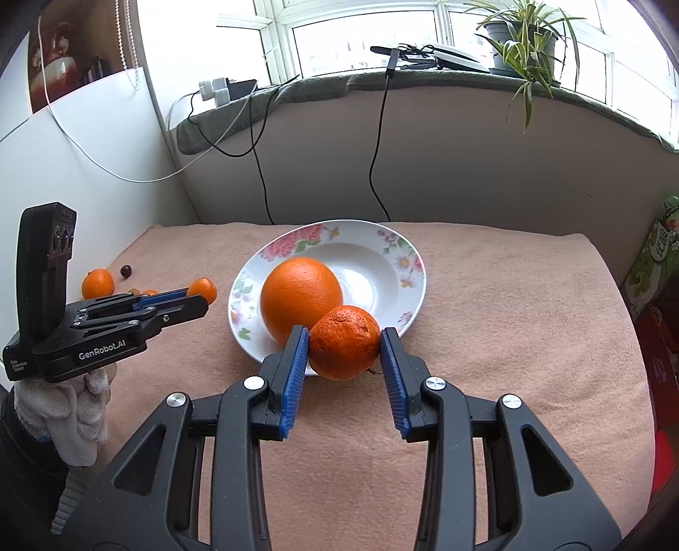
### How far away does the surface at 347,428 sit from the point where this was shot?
around 15.5 cm

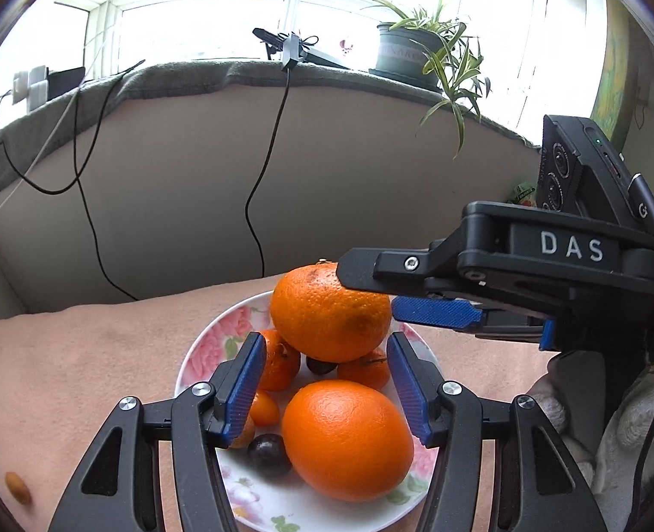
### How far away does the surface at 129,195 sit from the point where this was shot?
around 24.9 cm

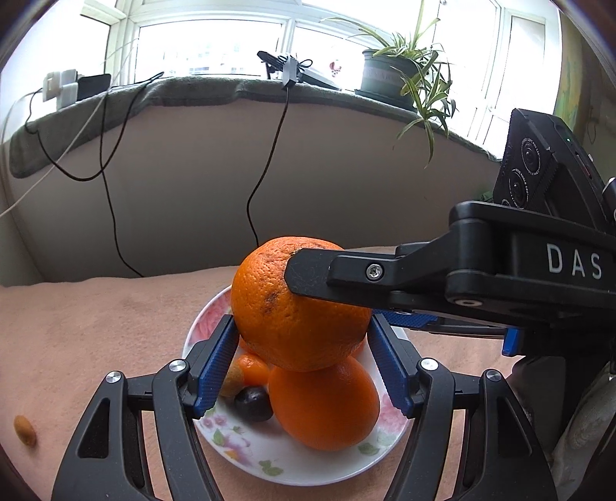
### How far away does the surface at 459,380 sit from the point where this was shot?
around 6.2 cm

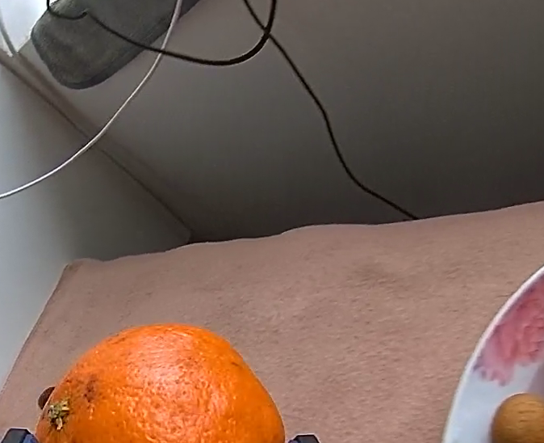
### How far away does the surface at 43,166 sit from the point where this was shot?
around 48.2 cm

